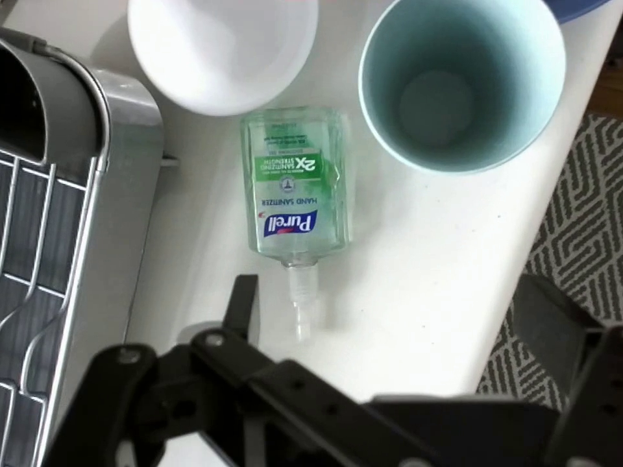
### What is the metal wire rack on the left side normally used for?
Drying dishes

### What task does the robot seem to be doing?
It may be reaching towards the items on the white surface to pick one up.

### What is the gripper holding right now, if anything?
Nothing

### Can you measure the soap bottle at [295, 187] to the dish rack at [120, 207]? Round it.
Straight line: 11 centimeters.

